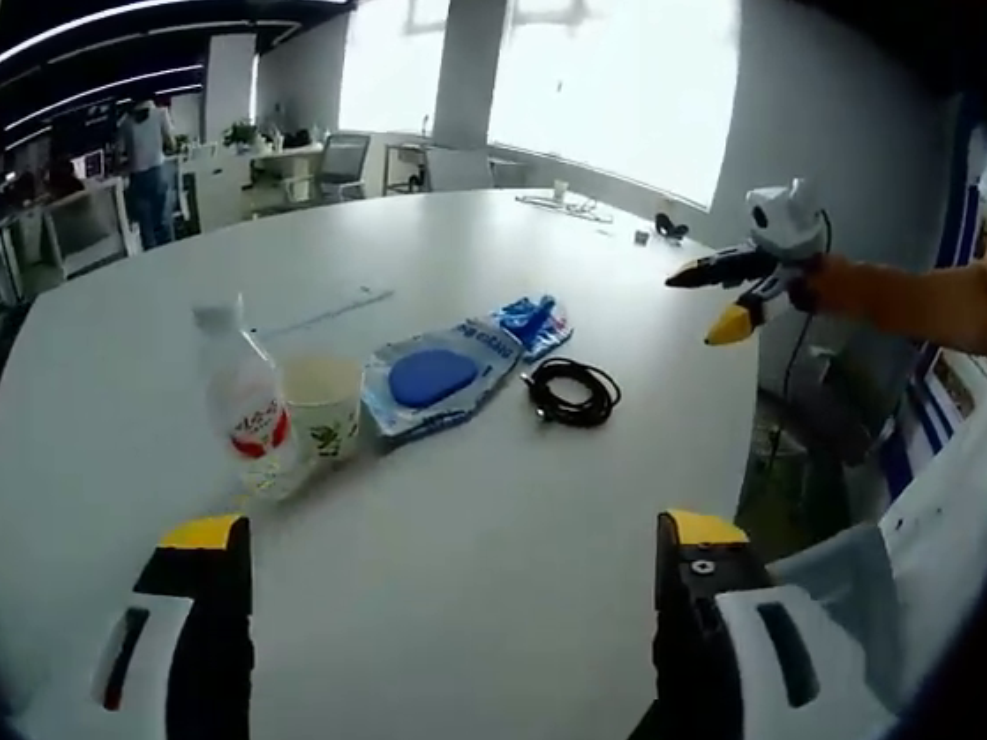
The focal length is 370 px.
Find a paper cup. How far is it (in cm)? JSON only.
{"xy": [323, 385], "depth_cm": 30.4}
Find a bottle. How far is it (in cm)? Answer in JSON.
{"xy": [249, 414], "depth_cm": 21.1}
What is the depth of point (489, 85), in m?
2.339
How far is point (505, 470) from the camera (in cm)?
33.0
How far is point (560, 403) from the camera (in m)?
0.398
